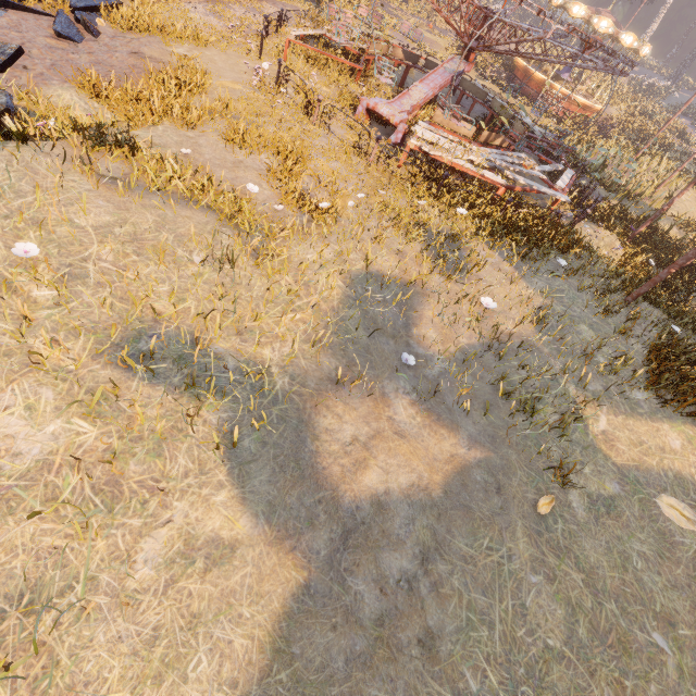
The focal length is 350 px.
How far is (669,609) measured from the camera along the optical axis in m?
4.02

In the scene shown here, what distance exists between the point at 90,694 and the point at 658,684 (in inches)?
197

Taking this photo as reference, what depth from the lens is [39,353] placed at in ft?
10.4

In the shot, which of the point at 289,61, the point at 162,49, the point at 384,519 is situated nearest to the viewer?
the point at 384,519

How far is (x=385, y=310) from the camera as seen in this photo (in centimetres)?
610

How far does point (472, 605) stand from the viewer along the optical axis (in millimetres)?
3424

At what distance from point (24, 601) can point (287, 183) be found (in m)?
7.06

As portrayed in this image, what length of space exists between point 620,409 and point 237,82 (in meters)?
12.1

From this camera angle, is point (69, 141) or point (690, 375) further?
point (690, 375)

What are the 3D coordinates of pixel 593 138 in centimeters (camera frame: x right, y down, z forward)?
(1758, -1501, 2495)

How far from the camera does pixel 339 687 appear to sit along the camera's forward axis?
2697 millimetres

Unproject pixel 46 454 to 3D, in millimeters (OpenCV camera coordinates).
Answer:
(-2500, 878, 2883)

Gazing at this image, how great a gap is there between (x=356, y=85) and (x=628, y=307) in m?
12.1

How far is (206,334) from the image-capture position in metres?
4.29

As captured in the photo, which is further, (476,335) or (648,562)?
(476,335)

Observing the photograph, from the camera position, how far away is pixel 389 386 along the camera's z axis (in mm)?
5117

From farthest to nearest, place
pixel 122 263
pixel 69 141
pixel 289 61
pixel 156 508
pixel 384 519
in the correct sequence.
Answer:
1. pixel 289 61
2. pixel 69 141
3. pixel 122 263
4. pixel 384 519
5. pixel 156 508

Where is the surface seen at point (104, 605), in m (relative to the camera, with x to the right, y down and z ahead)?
(-1.74, 1.84, 2.49)

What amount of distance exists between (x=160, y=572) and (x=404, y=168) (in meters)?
10.8

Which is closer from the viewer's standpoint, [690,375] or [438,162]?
[690,375]

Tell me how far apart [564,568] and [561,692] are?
3.80ft

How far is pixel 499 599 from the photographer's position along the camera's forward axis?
3.54 metres

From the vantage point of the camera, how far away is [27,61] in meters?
7.49
